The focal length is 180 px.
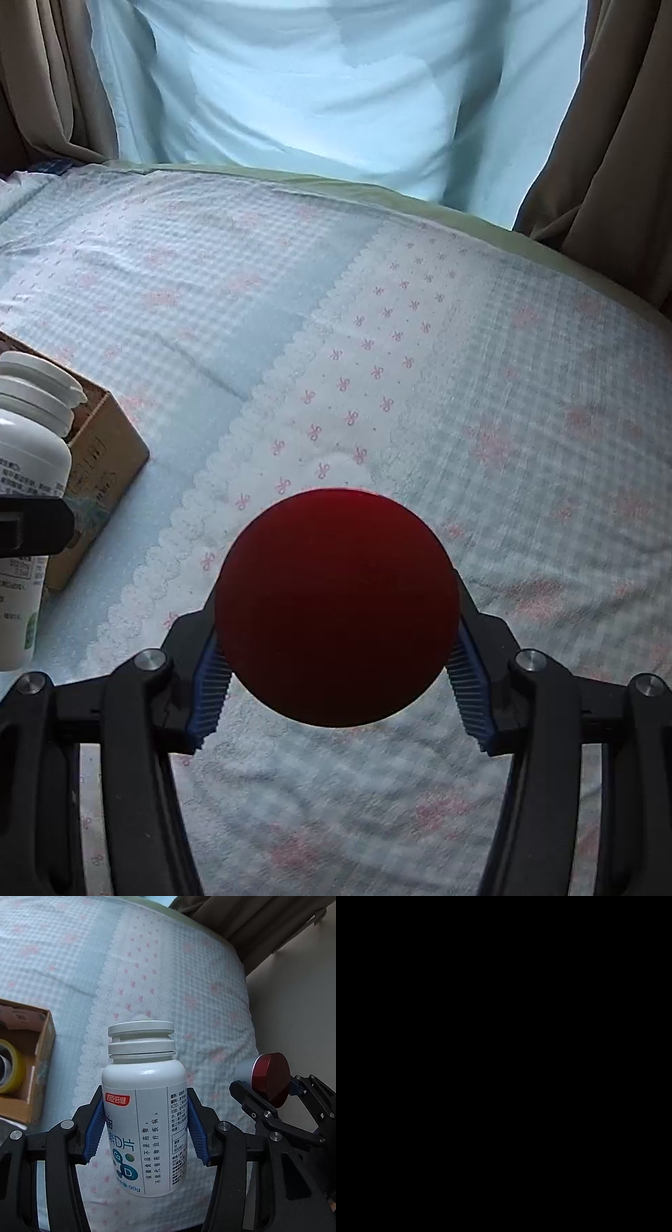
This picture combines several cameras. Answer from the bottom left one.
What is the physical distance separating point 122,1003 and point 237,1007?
1.242 ft

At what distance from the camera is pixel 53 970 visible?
298 mm

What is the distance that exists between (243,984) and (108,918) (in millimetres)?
533

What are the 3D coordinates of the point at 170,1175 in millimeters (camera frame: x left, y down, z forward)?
(-3, 64, 90)

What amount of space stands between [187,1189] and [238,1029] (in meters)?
0.466

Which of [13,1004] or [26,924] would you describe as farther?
[26,924]

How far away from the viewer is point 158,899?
61.5cm

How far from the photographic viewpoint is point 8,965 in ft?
0.797

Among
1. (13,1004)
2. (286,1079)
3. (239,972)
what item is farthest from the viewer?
(239,972)

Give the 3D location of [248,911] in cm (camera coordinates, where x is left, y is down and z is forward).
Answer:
(-36.4, -60.6, 48.9)

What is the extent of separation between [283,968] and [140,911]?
0.636 metres

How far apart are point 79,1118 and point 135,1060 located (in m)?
0.042

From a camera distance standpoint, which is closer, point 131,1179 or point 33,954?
point 131,1179

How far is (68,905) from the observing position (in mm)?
322

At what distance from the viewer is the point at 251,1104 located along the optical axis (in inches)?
5.73

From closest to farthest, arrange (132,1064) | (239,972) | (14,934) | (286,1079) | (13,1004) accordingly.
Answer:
(132,1064)
(286,1079)
(13,1004)
(14,934)
(239,972)

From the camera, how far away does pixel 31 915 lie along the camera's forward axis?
0.266m

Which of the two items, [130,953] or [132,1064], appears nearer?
[132,1064]

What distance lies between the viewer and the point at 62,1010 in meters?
0.307

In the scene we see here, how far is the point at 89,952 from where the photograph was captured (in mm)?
343

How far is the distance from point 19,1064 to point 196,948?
591 millimetres

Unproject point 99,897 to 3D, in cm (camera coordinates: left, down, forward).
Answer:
(21.0, -54.4, 37.2)

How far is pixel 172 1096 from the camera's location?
0.288ft
